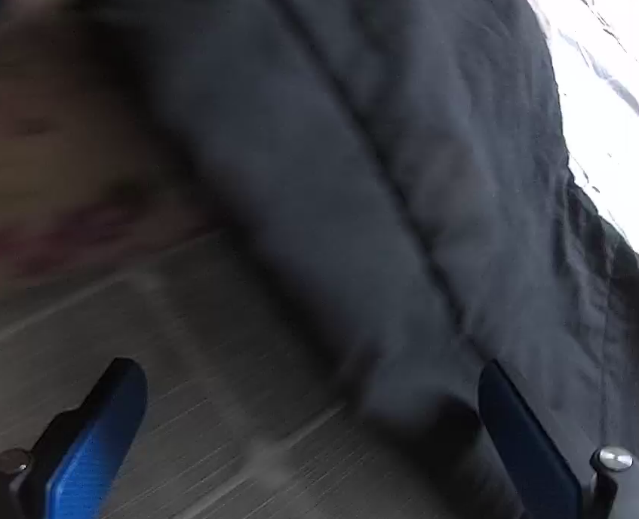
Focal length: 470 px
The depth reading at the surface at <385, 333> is 11.3 cm.
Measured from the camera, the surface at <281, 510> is 12.3 cm away.
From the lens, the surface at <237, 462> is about 12.4 cm away.
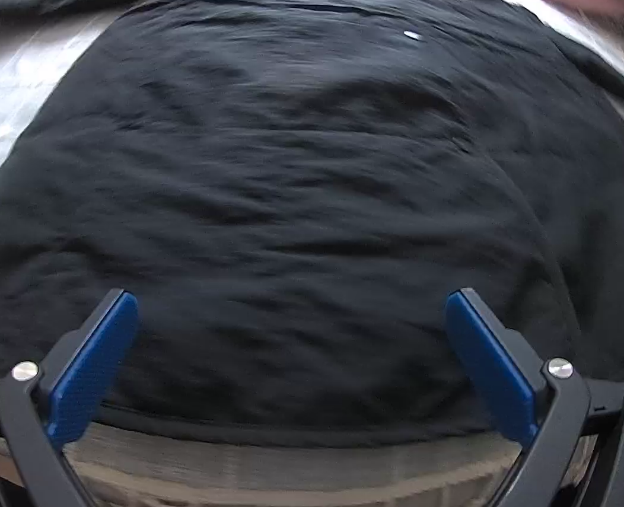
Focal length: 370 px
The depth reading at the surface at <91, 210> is 16.3 cm.
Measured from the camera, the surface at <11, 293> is 13.3 cm away.
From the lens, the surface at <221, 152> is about 18.9 cm away.
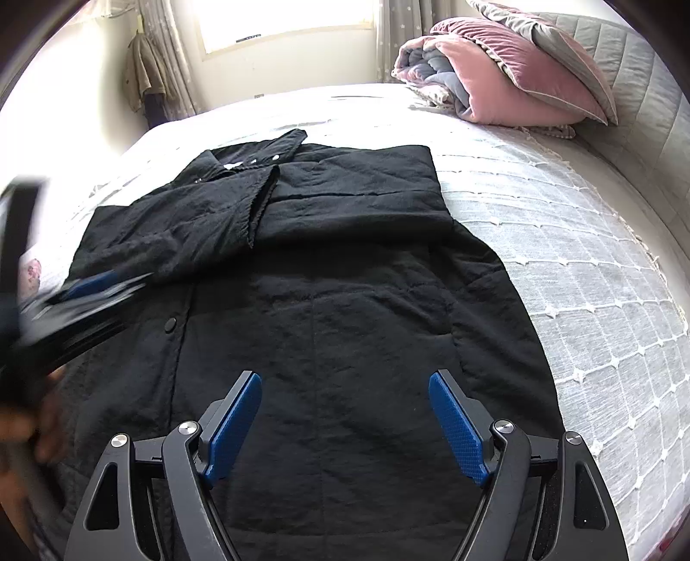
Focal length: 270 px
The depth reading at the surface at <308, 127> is 53.7 cm.
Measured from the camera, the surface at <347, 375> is 17.8 cm away.
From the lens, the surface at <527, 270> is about 24.0 cm away.
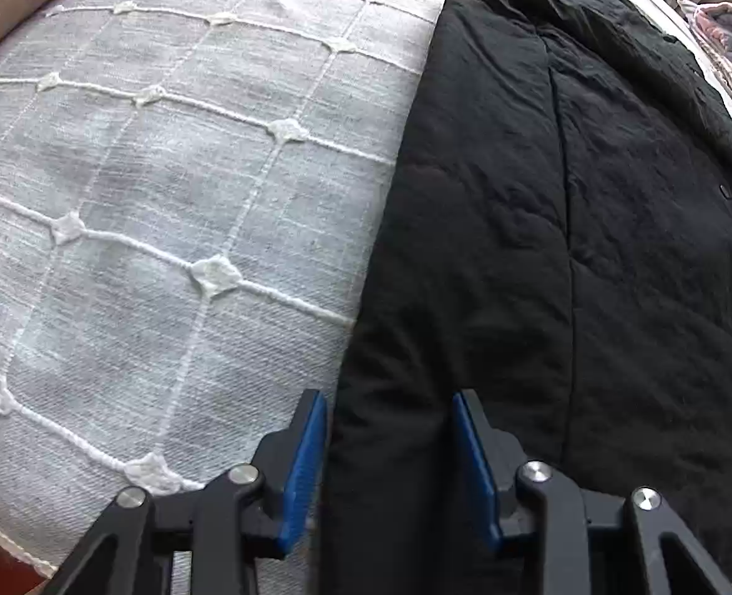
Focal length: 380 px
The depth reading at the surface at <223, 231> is 13.1 cm.
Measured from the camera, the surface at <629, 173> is 18.9 cm away.
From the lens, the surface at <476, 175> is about 15.1 cm away.
